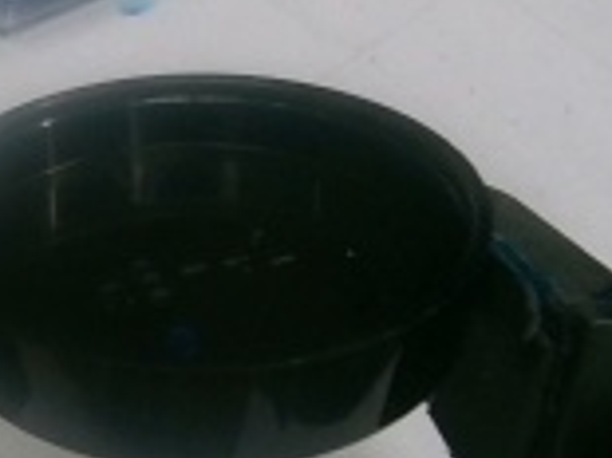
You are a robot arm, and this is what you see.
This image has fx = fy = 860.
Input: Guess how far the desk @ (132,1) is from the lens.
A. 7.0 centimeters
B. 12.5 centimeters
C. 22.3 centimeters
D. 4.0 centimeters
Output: C.
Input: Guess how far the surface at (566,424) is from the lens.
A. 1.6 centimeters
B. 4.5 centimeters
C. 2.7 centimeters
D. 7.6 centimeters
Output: D.
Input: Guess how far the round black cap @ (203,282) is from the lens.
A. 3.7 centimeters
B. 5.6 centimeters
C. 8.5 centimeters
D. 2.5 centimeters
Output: C.
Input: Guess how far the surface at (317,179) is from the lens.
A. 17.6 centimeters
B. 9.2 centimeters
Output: B.
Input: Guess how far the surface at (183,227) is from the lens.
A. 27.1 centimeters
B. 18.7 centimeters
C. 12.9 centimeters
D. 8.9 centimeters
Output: D.
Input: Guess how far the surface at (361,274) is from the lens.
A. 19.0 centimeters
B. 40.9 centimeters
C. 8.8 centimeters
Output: C.
